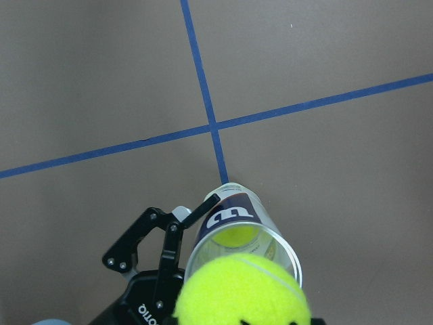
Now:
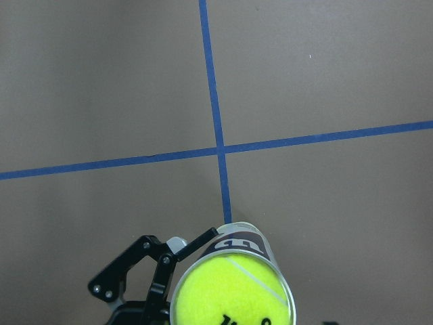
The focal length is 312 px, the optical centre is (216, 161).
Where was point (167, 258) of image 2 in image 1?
[174, 226]
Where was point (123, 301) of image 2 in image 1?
[137, 271]
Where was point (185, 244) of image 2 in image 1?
[189, 211]
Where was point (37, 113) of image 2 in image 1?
[28, 109]
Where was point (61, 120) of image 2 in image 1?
[53, 114]
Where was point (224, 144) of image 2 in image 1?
[216, 121]
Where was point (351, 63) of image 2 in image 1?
[332, 29]
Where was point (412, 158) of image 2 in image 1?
[398, 115]
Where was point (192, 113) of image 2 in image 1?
[182, 93]
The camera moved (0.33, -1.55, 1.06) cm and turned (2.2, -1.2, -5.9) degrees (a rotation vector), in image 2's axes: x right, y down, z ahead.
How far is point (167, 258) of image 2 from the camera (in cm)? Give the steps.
Match in image 1: (174, 226)
Lens distortion: small
Without the rotation = (174, 226) rotated by (-2.2, 1.2, 5.9) degrees = (173, 234)
Disparity in y = 234 - 258 = -24 px
Pixels from centre = 234 - 161 = 73 px
Depth = (focal length * move down - pixels from centre * move ahead) / disparity = (312 * (-1.55) - 73 * 1.06) / (-24) = (-483.6 - 77.38) / (-24) = -560.98 / (-24) = 23.4 cm
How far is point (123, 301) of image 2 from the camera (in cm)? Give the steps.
Match in image 1: (137, 271)
Lens distortion: small
Without the rotation = (137, 271) rotated by (-2.2, 1.2, 5.9) degrees = (131, 275)
Disparity in y = 275 - 301 = -26 px
Pixels from centre = 275 - 161 = 114 px
Depth = (focal length * move down - pixels from centre * move ahead) / disparity = (312 * (-1.55) - 114 * 1.06) / (-26) = (-483.6 - 120.84) / (-26) = -604.44 / (-26) = 23.2 cm
